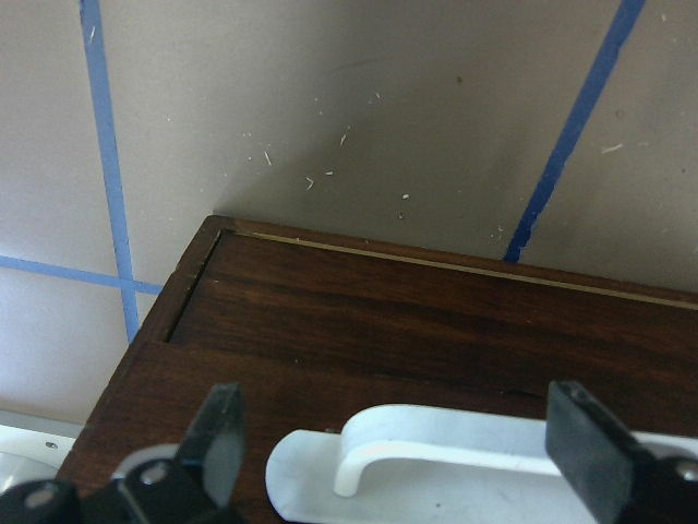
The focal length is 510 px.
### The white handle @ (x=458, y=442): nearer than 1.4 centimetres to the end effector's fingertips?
No

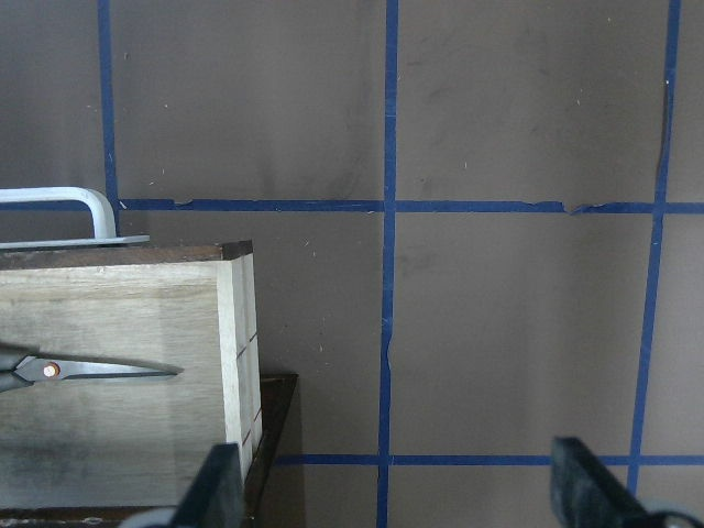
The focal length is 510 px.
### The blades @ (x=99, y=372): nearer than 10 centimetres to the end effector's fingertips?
No

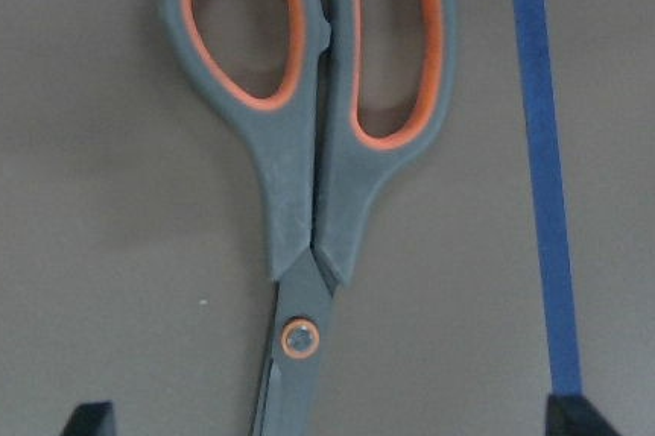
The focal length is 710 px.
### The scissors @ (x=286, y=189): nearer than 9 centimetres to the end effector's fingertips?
Yes

